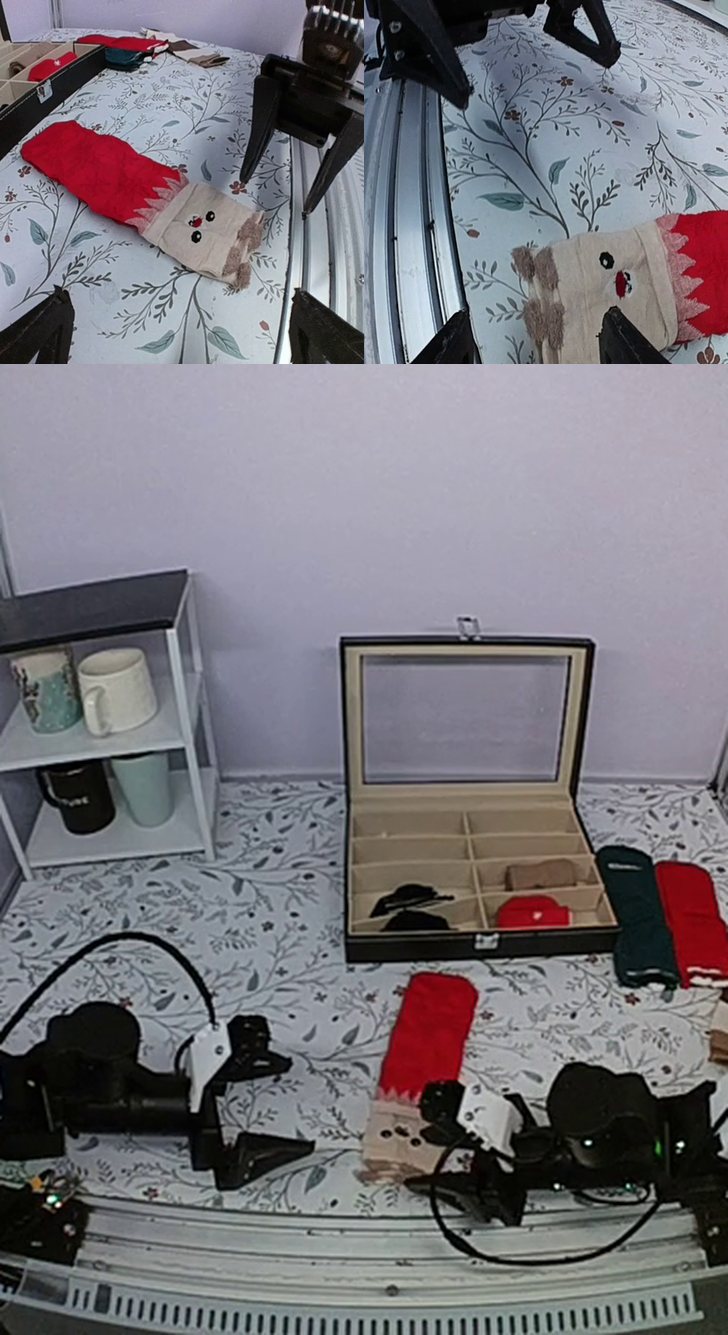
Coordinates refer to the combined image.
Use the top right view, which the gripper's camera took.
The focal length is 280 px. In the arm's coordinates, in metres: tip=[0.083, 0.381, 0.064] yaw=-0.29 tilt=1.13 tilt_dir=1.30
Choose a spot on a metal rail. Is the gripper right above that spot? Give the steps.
Metal rail: pixel (377, 232)
Where the gripper would land: (540, 336)
Offset right in the picture ~ -0.116 m
Offset up in the picture ~ 0.068 m
Picture right, in the arm's axes = (cos(yaw), sin(yaw)) = (cos(-0.29), sin(-0.29)) = (0.958, -0.286)
Picture up, in the arm's axes = (-sin(yaw), cos(yaw)) = (0.286, 0.958)
Move = offset right * picture right + offset up * picture up = -0.116 * (0.958, -0.286) + 0.068 * (0.286, 0.958) = (-0.092, 0.098) m
Target = tip + move = (0.083, 0.381) + (-0.092, 0.098) = (-0.009, 0.479) m
Length of the move = sqrt((-0.092)**2 + 0.098**2) = 0.134 m
Lined up (within 0.02 m)? 0.134 >= 0.02, so no
